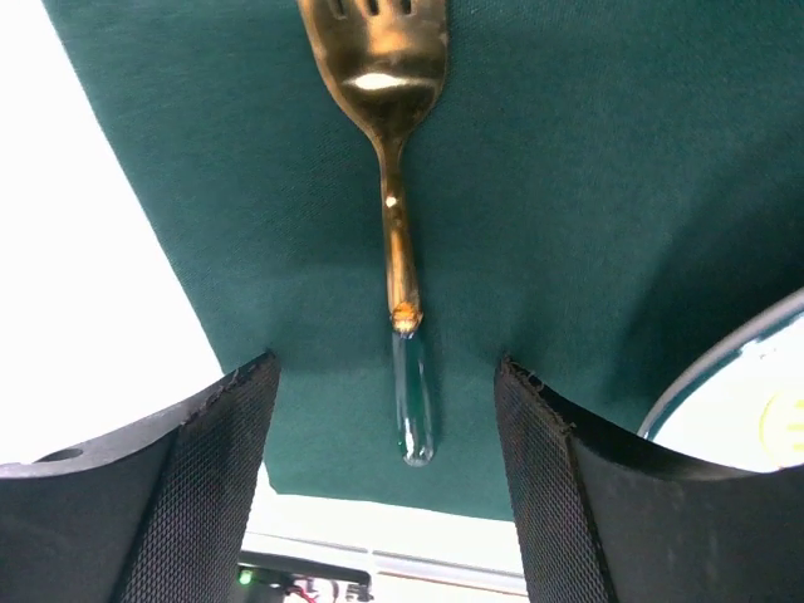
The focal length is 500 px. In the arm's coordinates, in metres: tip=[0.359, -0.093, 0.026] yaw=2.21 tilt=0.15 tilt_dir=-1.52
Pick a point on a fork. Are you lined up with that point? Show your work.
Fork: at (378, 49)
Where the gripper would land: (385, 345)
Error right in the picture ≈ 0.001 m
Error up in the picture ≈ 0.089 m
Picture right, in the arm's axes = (cos(yaw), sin(yaw)) = (cos(2.21), sin(2.21)) = (-0.597, 0.803)
Picture up, in the arm's axes = (-sin(yaw), cos(yaw)) = (-0.803, -0.597)
Move = error right × picture right + error up × picture up = 0.001 × (-0.597, 0.803) + 0.089 × (-0.803, -0.597) = (-0.072, -0.052) m
Target = tip + move = (0.359, -0.093) + (-0.072, -0.052) = (0.287, -0.145) m
Length of the move = √((-0.072)² + (-0.052)²) = 0.089 m
Lined up (within 0.02 m)? 0.089 ≥ 0.02, so no
